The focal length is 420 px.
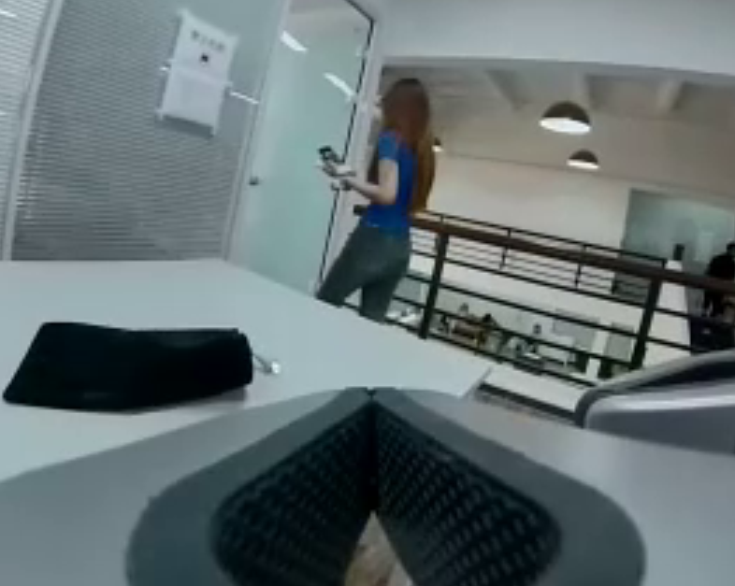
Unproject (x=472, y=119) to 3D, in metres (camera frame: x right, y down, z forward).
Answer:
(1.379, -2.213, 5.049)

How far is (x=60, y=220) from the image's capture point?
4.397 ft

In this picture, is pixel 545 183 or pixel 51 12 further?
pixel 545 183

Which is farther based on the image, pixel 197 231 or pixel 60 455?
pixel 197 231

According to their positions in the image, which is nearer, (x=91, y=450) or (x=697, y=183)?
(x=91, y=450)

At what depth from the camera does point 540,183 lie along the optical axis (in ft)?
16.03

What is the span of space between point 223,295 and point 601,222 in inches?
187.55

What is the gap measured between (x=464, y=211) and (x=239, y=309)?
4.64 meters

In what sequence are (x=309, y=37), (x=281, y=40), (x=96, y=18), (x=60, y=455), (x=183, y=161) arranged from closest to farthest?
(x=60, y=455) < (x=96, y=18) < (x=183, y=161) < (x=281, y=40) < (x=309, y=37)

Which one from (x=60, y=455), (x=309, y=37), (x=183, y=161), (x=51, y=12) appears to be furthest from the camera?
(x=309, y=37)

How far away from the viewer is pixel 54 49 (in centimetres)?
109.0

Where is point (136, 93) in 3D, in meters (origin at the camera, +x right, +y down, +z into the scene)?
(-0.917, -0.733, 1.405)

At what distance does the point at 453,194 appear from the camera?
5.29m

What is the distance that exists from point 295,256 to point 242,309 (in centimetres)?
161.1

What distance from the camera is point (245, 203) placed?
6.812ft

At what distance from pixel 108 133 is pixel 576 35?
2499mm

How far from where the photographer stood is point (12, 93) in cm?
104.3

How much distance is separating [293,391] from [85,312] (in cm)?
43.4

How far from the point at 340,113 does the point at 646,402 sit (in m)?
2.71

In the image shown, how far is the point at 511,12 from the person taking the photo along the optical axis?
218.5 cm

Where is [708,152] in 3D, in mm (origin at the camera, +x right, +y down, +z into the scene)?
(4202, -1497, 4139)

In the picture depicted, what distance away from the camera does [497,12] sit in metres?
2.22

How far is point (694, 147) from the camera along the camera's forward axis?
421.5cm
